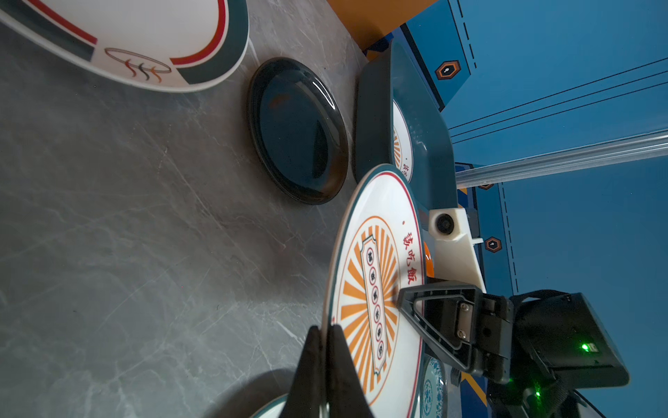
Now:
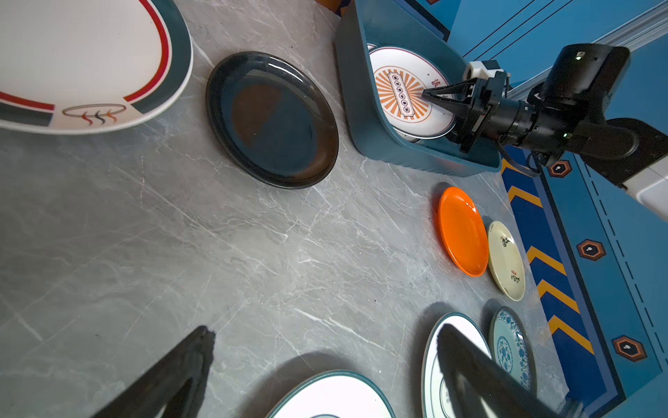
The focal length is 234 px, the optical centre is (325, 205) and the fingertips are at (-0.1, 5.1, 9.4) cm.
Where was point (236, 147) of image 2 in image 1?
[263, 145]
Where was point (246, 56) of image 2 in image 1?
[291, 64]
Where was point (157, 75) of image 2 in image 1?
[207, 48]
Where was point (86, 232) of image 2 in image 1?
[92, 189]
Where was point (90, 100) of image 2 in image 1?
[136, 49]
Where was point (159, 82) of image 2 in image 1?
[208, 57]
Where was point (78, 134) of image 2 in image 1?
[117, 81]
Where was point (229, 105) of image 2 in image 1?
[266, 104]
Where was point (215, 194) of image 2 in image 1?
[231, 186]
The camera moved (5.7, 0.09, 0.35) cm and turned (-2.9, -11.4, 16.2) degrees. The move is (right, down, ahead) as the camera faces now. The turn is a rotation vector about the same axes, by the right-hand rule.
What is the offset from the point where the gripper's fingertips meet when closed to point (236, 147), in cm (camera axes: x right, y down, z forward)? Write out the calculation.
In image 1: (263, 145)
Lens distortion: small
Without the rotation = (263, 145) rotated by (2.9, 11.4, -16.2) degrees = (295, 148)
Parallax in x = 295 - 236 = 59 px
Pixels from centre = 295 - 325 = -30 px
Depth = (focal length * move right - pixels from centre * move ahead) / parallax = (234 * 5.7 - (-30) * 0.35) / 59 = (1333.8 - (-10.5)) / 59 = 1344.3 / 59 = 22.8 cm
Right of the camera: about -8.7 cm
Down from the camera: about -5.2 cm
From the fingertips = (right, down, depth) - fingertips = (-8.7, -5.2, 22.8) - (-0.1, 5.1, 9.4) = (-8.6, -10.3, 13.4) cm
Between the fingers? no
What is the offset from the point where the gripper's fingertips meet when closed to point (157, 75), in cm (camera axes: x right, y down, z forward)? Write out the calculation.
In image 1: (207, 48)
Lens distortion: small
Without the rotation = (207, 48) rotated by (2.9, 11.4, -16.2) degrees = (221, 77)
Parallax in x = 221 - 157 = 64 px
Pixels from centre = 221 - 325 = -104 px
Depth = (focal length * move right - pixels from centre * move ahead) / parallax = (234 * 5.7 - (-104) * 0.35) / 64 = (1333.8 - (-36.4)) / 64 = 1370.2 / 64 = 21.4 cm
Right of the camera: about -15.4 cm
Down from the camera: about -11.1 cm
From the fingertips = (right, down, depth) - fingertips = (-15.4, -11.1, 21.4) - (-0.1, 5.1, 9.4) = (-15.3, -16.2, 12.0) cm
Between the fingers? no
